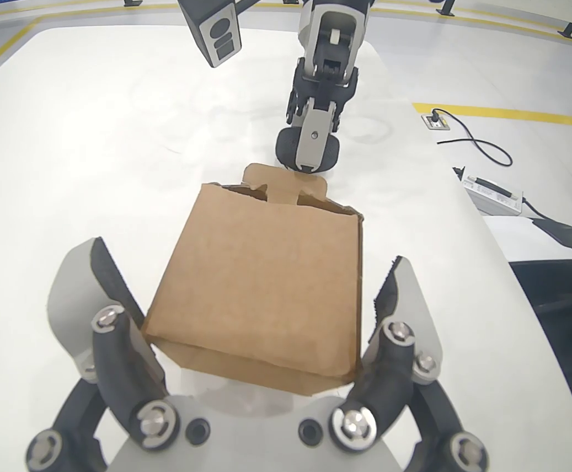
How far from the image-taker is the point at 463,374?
6.88 inches

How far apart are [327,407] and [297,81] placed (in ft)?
0.73

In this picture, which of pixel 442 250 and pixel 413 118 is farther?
pixel 413 118

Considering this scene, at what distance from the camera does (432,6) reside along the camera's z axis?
103.38 inches

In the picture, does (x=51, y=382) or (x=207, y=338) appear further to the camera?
(x=51, y=382)

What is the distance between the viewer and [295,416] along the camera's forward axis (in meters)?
0.06

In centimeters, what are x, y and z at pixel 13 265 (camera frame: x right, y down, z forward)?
(-20.4, 2.1, 16.9)

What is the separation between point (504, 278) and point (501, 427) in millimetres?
118

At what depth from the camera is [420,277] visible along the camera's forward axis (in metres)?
0.22

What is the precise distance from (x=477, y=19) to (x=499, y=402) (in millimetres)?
3748

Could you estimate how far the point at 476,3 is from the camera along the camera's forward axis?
8.991 feet

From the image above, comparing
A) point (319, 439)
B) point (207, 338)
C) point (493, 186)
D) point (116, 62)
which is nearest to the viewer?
point (319, 439)

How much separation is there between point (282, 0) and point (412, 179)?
2.93m

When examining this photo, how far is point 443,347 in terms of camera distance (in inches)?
7.25

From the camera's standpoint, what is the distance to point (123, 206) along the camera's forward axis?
0.21 meters

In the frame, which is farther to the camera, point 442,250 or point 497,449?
point 442,250

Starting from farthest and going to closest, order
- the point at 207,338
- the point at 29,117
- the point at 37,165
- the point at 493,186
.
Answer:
the point at 493,186 → the point at 29,117 → the point at 37,165 → the point at 207,338

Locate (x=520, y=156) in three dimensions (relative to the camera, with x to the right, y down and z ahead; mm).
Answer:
(1186, -401, 1397)

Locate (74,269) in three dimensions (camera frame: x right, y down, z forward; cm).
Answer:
(-7.0, 1.1, 7.9)

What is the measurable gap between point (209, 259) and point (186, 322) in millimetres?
28

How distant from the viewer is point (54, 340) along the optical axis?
0.15m

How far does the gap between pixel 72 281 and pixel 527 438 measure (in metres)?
0.26

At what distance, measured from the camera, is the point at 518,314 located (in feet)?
0.69
